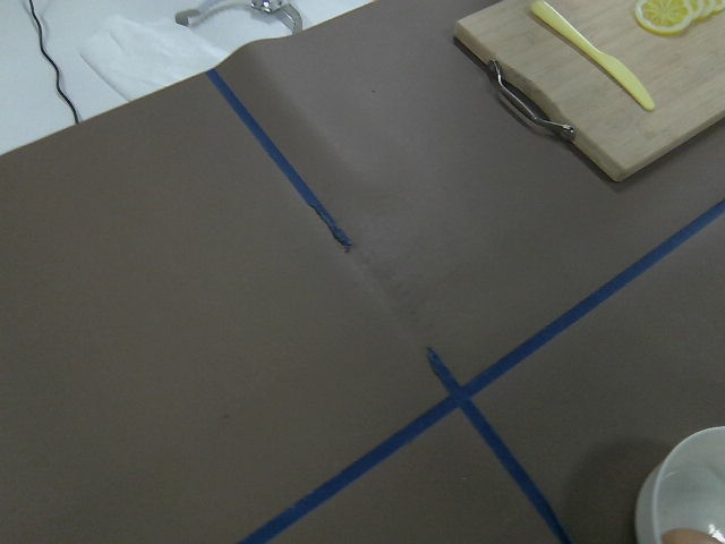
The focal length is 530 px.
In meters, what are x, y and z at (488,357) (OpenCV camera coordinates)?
(0.093, 0.061, 0.389)

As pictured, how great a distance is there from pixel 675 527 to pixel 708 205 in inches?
10.95

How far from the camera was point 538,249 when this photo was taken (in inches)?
17.15

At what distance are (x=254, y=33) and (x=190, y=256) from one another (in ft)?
1.409

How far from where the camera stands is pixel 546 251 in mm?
435

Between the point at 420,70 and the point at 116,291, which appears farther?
the point at 420,70

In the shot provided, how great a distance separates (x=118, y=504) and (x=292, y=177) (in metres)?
0.281

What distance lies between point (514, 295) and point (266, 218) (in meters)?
0.211

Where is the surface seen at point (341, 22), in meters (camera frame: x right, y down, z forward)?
(-0.023, -0.270, 0.562)

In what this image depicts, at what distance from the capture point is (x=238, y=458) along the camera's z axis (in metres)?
0.350

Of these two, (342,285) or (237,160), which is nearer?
(342,285)

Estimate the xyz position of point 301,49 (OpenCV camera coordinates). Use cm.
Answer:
(-6.3, -23.1, 54.0)

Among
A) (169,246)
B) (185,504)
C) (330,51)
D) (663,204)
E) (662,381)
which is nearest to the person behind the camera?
(185,504)

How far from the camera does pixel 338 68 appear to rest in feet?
1.734

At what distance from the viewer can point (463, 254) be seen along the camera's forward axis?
431 millimetres

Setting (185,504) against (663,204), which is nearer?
(185,504)

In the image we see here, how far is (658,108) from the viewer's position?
49.5 cm

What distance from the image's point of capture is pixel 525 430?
365mm

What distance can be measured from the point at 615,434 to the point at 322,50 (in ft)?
1.445

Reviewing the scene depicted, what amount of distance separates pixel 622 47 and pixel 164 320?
510 mm

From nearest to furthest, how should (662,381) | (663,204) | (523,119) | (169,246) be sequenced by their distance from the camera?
(662,381) < (169,246) < (663,204) < (523,119)

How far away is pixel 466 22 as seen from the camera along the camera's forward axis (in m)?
0.546

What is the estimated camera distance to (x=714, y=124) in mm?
510
